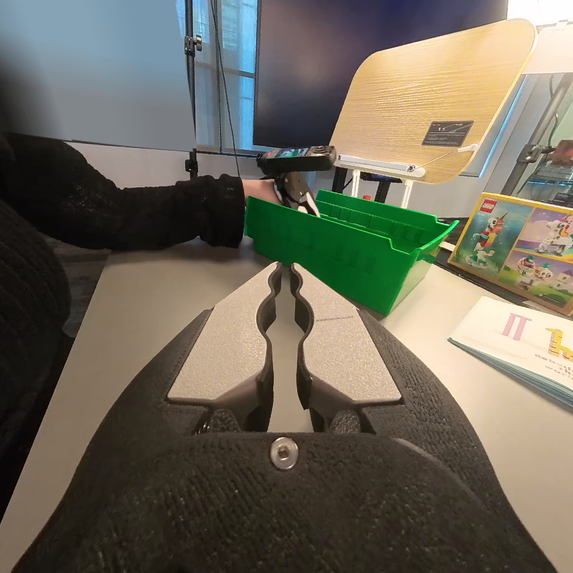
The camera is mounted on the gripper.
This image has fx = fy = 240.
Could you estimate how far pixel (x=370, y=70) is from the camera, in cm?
54.0 centimetres.

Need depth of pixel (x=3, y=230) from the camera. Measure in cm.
19.4 centimetres.

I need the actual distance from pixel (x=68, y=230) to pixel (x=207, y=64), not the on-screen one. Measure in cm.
267.8 centimetres.

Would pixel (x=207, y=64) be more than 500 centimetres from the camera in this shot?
No.

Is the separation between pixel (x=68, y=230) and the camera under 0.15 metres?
No.

